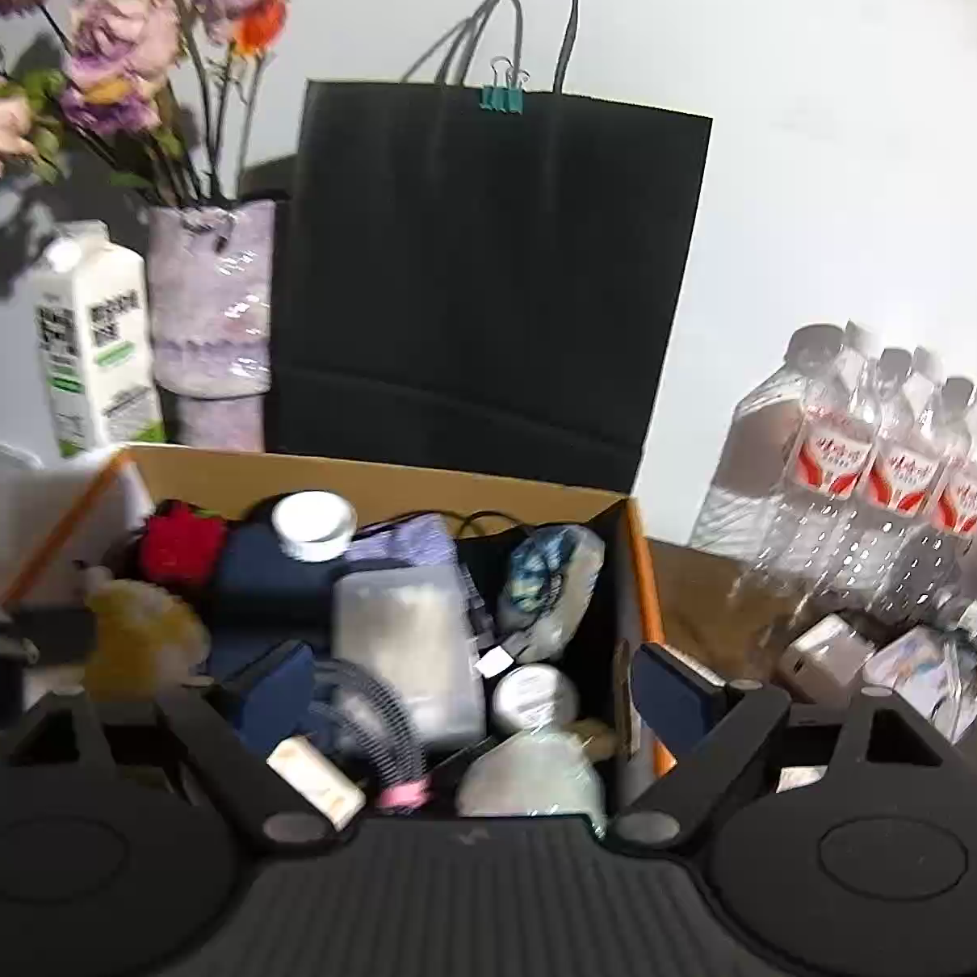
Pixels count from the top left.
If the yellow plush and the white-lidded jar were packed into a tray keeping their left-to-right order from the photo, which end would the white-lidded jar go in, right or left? Right.
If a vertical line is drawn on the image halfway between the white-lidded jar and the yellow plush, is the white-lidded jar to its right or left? Right.
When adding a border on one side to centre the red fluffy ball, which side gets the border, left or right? Left.
